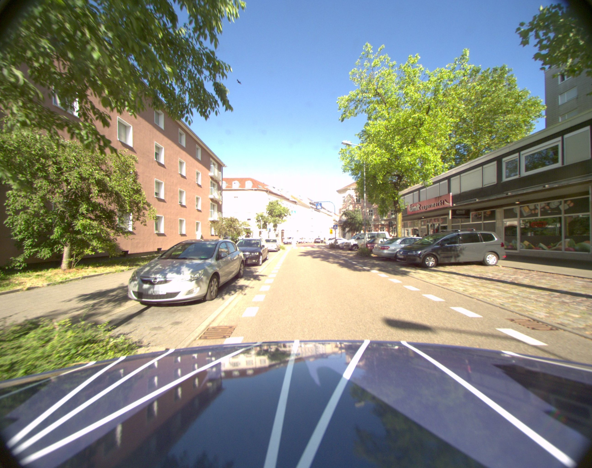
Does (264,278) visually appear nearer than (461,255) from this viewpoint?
Yes

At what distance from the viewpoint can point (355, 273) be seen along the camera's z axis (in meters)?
9.28

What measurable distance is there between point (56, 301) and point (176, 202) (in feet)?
48.6

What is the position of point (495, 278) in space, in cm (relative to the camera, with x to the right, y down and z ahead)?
(747, 157, 781)

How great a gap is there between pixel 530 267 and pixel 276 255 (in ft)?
50.8

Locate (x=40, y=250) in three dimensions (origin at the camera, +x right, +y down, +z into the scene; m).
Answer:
(-9.46, 0.53, 7.67)

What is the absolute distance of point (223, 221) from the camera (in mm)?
24528

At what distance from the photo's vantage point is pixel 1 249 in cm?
759

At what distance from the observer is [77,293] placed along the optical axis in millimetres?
6051

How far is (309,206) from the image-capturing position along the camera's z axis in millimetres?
72215

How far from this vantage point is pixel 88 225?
7.22 meters

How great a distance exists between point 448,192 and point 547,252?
29.6ft

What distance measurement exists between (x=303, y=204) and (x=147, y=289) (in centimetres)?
6461

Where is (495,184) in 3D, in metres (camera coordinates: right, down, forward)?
(13.83, -3.56, 14.49)

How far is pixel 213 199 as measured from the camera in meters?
27.1

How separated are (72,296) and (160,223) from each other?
12.4m

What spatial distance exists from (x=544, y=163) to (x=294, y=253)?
1923cm

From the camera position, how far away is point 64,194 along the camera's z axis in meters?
6.63

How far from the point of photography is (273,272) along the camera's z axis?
31.6 feet

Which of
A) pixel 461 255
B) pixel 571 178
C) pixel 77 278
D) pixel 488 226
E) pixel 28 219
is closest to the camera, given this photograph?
pixel 28 219

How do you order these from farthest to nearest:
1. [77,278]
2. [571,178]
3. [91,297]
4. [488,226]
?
[488,226]
[571,178]
[77,278]
[91,297]

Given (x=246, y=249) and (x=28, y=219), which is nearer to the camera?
(x=28, y=219)
